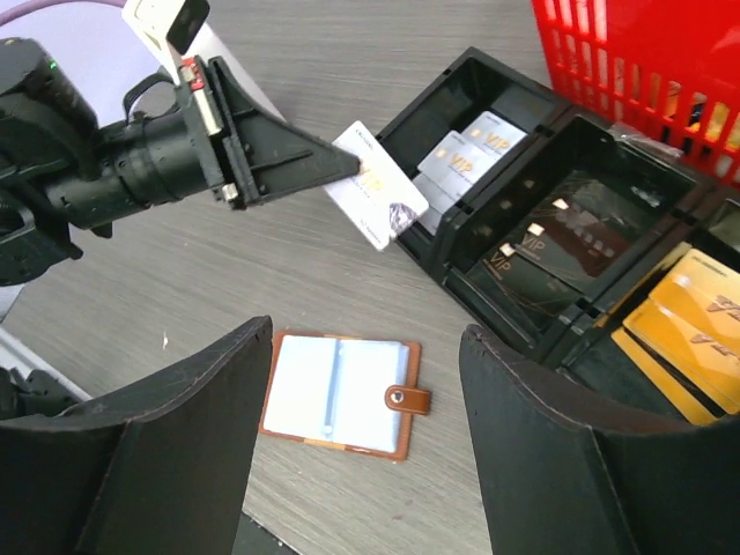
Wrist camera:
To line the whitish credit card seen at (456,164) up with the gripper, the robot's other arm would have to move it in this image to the left.
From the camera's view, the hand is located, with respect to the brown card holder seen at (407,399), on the left.
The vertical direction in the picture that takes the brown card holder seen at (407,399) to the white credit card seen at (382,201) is up.
